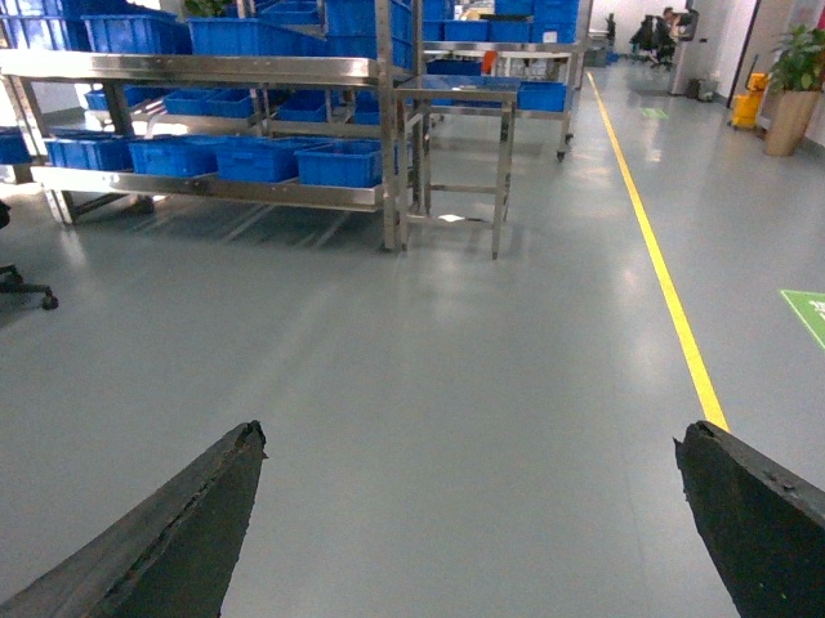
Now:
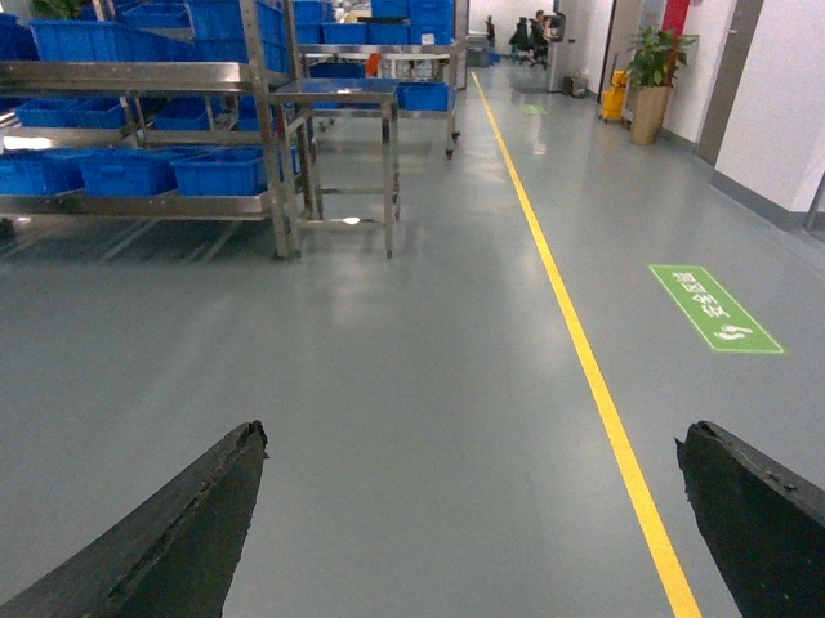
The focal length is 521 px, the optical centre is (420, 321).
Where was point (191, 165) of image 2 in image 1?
[313, 155]
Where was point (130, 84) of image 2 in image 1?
[268, 77]
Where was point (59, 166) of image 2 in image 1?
[198, 151]
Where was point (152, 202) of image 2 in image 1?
[275, 189]
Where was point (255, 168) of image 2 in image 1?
[372, 161]
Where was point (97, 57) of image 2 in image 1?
[242, 51]
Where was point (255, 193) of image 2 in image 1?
[370, 186]
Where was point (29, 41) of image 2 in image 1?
[186, 37]
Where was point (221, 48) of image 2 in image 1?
[351, 44]
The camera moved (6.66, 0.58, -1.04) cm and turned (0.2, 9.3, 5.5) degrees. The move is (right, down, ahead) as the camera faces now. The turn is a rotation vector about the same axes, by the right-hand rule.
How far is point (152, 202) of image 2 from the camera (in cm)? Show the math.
Match in image 1: (275, 189)
Lens distortion: small
With the camera's turn undone = (275, 189) rotated by (-0.2, -9.3, -5.5) degrees = (166, 202)
Disparity in x = 166 - 152 = 14 px
Pixels from centre = 166 - 420 = -254 px
Depth = (focal length * move right - pixels from centre * move ahead) / disparity = (521 * 6.66 - (-254) * (-1.04)) / 14 = (3469.86 - 264.16) / 14 = 3205.7 / 14 = 229.0 cm
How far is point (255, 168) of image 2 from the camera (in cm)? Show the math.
Match in image 1: (372, 161)
Lens distortion: small
With the camera's turn undone = (372, 161) rotated by (-0.2, -9.3, -5.5) degrees = (269, 168)
Disparity in x = 269 - 255 = 14 px
Pixels from centre = 269 - 420 = -151 px
Depth = (focal length * move right - pixels from centre * move ahead) / disparity = (521 * 6.66 - (-151) * (-1.04)) / 14 = (3469.86 - 157.04) / 14 = 3312.82 / 14 = 236.6 cm
